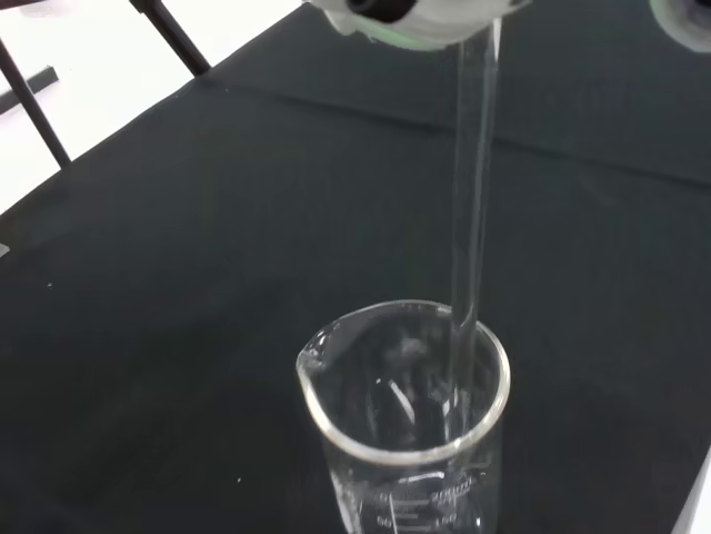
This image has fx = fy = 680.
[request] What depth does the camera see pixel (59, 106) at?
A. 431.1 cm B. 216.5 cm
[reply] B
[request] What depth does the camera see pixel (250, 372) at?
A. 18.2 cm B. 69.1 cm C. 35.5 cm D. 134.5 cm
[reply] C
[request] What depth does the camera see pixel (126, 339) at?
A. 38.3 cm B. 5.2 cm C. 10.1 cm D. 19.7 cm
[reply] A
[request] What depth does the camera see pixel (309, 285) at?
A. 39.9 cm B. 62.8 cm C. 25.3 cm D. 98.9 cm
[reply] A
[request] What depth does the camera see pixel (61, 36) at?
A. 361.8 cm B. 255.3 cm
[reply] B
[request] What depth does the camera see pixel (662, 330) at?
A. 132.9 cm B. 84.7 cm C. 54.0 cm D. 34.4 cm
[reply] D
